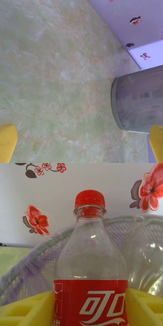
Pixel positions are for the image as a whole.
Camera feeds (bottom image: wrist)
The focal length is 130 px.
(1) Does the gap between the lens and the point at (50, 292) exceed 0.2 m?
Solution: Nope
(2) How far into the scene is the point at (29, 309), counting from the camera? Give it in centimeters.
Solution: 7.2 cm
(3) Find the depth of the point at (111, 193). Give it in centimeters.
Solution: 31.9 cm
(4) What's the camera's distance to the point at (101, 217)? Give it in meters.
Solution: 0.113 m
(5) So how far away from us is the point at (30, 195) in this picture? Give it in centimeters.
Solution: 35.6 cm
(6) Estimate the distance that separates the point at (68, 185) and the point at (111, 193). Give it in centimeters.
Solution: 10.6 cm
